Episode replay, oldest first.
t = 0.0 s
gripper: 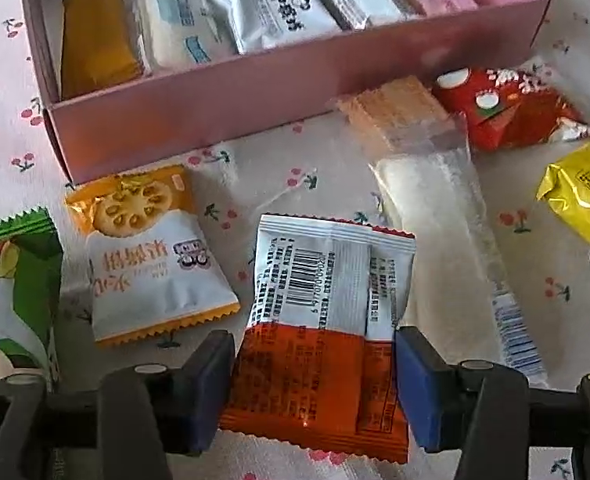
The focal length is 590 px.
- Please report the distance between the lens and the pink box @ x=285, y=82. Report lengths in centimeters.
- Approximately 23.4 centimeters.
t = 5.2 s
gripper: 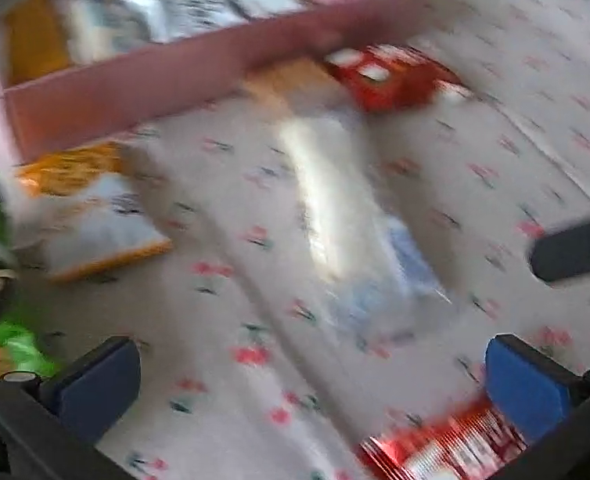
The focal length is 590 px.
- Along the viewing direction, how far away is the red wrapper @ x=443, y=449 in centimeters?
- Approximately 18.3 centimeters.
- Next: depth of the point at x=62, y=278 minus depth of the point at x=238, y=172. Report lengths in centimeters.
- Approximately -5.7 centimeters.
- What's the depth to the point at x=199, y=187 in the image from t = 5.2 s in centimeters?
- Approximately 26.2 centimeters.
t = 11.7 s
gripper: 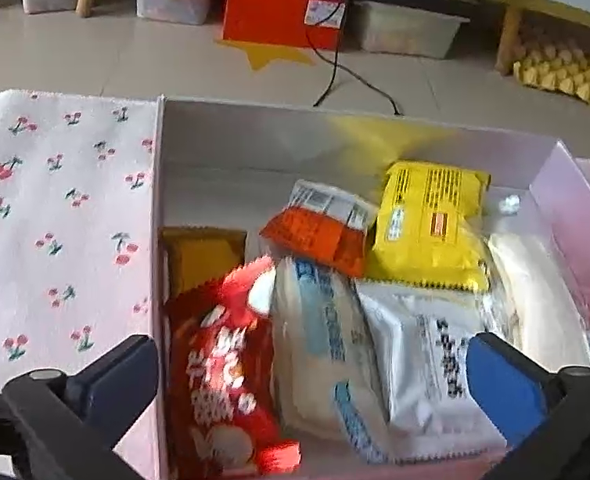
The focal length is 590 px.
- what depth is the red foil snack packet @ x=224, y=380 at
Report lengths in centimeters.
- Approximately 19.4 centimeters.
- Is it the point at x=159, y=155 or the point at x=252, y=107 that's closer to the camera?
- The point at x=159, y=155.
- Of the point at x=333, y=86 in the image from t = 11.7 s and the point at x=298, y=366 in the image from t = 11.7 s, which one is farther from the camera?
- The point at x=333, y=86 in the image from t = 11.7 s.
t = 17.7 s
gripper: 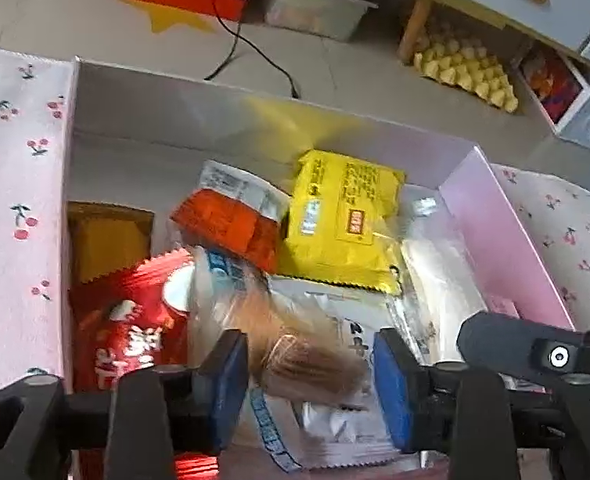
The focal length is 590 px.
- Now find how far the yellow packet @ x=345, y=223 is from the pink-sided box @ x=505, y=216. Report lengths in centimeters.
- Approximately 11.5 centimeters.
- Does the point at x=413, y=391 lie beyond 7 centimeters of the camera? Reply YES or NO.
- YES.
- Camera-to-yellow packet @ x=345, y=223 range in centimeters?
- Approximately 27.7 centimeters.
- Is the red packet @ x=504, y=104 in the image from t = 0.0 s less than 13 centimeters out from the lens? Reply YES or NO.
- NO.
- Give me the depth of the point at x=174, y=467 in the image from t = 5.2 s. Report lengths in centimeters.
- Approximately 18.4 centimeters.
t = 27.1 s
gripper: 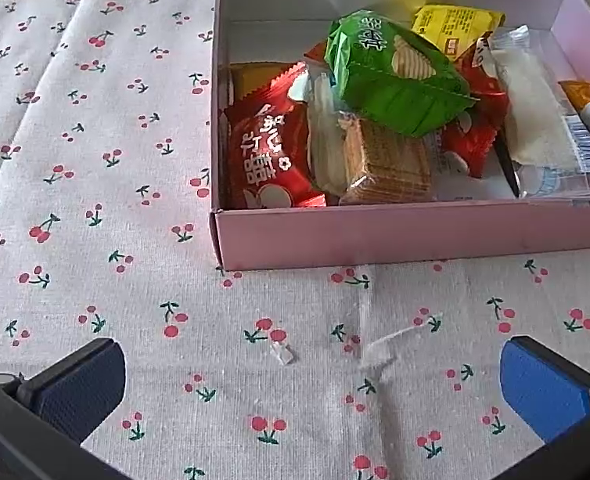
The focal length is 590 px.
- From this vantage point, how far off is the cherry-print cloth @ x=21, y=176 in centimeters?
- Approximately 29.8 centimeters.
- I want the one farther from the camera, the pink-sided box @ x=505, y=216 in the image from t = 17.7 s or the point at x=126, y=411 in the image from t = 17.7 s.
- The pink-sided box @ x=505, y=216 in the image from t = 17.7 s.
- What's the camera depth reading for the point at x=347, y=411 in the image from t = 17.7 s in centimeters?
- Approximately 22.1 centimeters.
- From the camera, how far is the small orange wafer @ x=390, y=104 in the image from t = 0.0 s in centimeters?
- Approximately 24.4 centimeters.
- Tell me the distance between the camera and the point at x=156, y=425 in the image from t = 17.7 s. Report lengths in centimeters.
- Approximately 8.2 centimeters.
